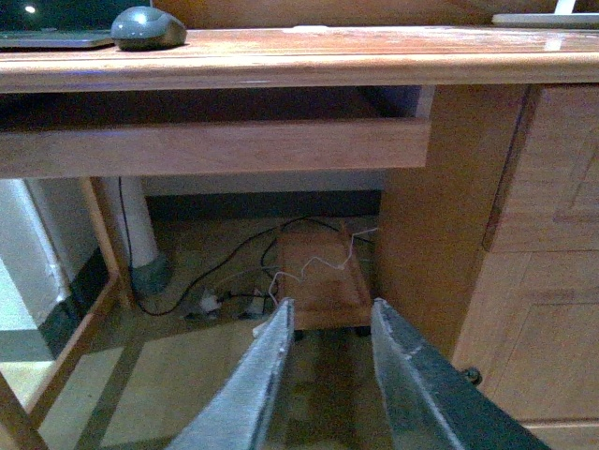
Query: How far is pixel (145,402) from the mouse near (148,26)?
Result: 78.7cm
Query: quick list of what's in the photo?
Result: desk, mouse, cables, pipe, drawers, gripper fingers
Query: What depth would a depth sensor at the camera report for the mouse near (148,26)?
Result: 37.7cm
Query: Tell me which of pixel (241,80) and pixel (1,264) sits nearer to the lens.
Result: pixel (241,80)
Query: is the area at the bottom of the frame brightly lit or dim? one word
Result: dim
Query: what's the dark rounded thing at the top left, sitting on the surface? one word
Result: mouse
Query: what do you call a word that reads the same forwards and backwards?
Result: a palindrome
